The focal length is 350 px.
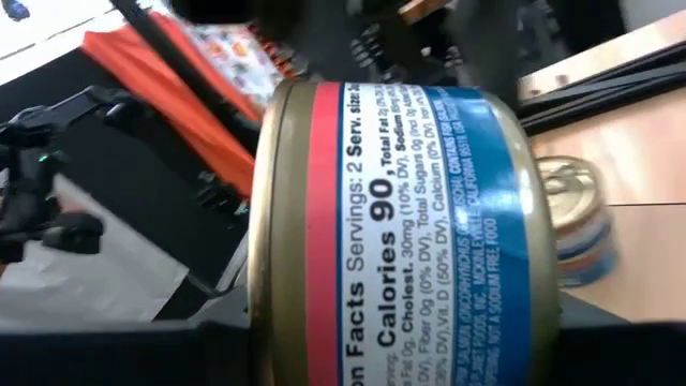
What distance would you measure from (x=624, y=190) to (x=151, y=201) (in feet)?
6.87

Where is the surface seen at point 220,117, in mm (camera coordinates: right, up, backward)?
(-241, 145, -672)

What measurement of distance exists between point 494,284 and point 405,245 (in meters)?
0.02

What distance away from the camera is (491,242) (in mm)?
62

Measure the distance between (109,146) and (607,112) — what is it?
2.10 meters

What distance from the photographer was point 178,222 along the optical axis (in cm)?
203.7

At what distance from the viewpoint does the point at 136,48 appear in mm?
1950

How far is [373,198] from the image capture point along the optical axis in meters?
0.06

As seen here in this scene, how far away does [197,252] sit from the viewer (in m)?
2.11

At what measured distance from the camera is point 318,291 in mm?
60

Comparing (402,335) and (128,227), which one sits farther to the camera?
(128,227)

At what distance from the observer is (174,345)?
1.34 inches

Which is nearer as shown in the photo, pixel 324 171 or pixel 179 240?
pixel 324 171

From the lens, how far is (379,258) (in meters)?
0.06

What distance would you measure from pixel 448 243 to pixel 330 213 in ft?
0.07

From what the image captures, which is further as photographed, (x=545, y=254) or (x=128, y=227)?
(x=128, y=227)

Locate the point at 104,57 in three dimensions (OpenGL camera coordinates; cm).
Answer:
(-136.8, 76.8, -196.2)

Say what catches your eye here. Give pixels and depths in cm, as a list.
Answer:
- held can (402,232): 6.3 cm
